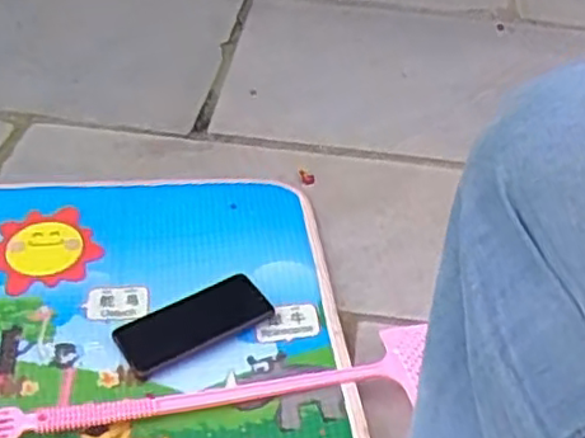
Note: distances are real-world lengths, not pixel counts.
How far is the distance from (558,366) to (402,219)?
0.627m

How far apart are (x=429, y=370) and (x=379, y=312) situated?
425 mm

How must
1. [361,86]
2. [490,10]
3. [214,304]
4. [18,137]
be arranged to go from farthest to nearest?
[490,10], [361,86], [18,137], [214,304]

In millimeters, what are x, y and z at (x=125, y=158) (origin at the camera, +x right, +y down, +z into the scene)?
(-240, -88, 1136)

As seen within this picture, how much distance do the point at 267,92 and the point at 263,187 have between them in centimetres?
37.7

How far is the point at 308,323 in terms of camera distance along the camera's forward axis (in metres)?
0.864

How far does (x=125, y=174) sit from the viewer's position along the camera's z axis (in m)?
1.122

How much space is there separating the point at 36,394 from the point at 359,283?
0.385 metres

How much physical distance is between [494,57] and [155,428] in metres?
0.998

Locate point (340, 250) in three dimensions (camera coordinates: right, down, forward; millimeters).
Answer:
(59, 39, 981)

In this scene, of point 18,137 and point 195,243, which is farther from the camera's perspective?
point 18,137

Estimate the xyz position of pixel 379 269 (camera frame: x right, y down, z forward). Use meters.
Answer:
(0.108, 0.063, 0.979)

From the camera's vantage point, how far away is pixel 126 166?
1130 mm

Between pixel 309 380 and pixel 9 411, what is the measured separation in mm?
288

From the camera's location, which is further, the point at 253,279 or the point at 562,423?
the point at 253,279

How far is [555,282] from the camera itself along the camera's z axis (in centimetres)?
39.8

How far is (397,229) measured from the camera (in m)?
1.019

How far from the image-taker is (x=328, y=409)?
30.46 inches

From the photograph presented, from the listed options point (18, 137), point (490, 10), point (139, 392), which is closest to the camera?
point (139, 392)

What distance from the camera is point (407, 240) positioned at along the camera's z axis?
101.0cm

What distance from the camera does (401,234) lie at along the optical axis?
101.4 centimetres

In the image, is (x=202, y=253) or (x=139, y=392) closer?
(x=139, y=392)

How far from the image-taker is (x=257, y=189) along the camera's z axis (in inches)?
41.63
